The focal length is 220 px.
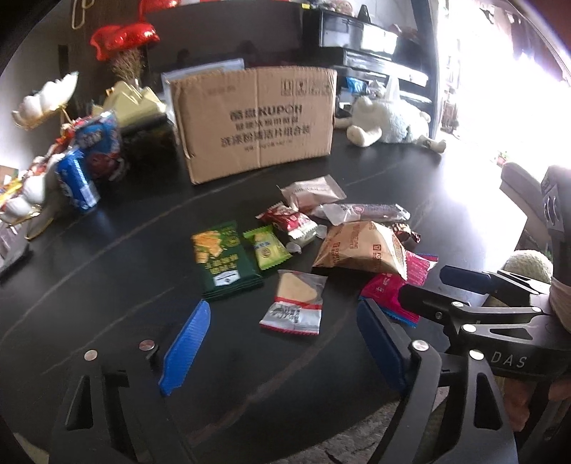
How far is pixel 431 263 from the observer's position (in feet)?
0.56

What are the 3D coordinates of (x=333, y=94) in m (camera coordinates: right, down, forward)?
(0.077, -0.223, 0.270)

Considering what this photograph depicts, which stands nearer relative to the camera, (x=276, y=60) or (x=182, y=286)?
(x=182, y=286)

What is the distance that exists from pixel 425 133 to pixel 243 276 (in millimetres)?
596

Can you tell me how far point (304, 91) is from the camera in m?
0.25

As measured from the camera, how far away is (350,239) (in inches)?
7.10

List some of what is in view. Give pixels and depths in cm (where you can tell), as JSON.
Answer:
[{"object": "tabletop", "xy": [118, 257], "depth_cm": 20.2}, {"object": "small clear-and-silver packet", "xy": [296, 303]}]

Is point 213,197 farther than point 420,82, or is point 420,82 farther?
point 420,82

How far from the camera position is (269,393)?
126 millimetres

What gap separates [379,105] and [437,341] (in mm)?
466

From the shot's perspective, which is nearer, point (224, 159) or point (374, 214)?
point (374, 214)

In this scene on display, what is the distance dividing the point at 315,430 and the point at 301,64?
2045 mm

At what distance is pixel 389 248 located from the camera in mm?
165

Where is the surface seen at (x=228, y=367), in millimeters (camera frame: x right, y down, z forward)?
(-39, 90, 138)

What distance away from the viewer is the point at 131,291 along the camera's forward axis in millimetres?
175

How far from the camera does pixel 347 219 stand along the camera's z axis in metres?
0.22

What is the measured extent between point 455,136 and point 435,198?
3574mm

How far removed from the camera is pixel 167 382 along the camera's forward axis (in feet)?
0.19
